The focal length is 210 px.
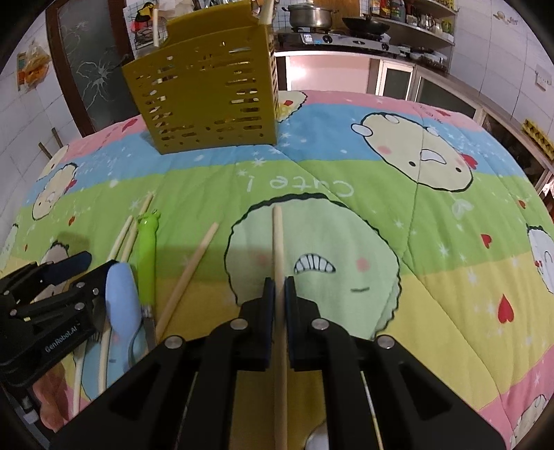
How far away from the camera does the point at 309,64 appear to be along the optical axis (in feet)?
2.78

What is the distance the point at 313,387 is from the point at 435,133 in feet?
1.03

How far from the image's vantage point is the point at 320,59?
32.82 inches

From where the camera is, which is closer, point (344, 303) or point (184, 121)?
point (344, 303)

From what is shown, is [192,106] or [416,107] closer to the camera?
[192,106]

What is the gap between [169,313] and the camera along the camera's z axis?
0.11 metres

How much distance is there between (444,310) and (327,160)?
160 mm

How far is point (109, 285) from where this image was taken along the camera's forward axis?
11.5 centimetres

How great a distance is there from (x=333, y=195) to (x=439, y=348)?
13.7cm

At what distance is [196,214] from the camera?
0.527ft

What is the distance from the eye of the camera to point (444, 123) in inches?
9.23

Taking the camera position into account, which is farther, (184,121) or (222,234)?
(184,121)

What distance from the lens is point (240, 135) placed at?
8.39 inches

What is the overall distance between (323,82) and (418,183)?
110.4cm

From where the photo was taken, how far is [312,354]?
0.06 m

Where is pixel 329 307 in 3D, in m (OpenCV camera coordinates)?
(0.030, 0.046, 0.114)

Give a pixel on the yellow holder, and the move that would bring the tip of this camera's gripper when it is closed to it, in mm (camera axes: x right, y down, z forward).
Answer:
[204,93], offset (-72, -166, 40)

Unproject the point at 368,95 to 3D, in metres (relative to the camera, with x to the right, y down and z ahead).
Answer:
(0.147, -0.214, 0.276)
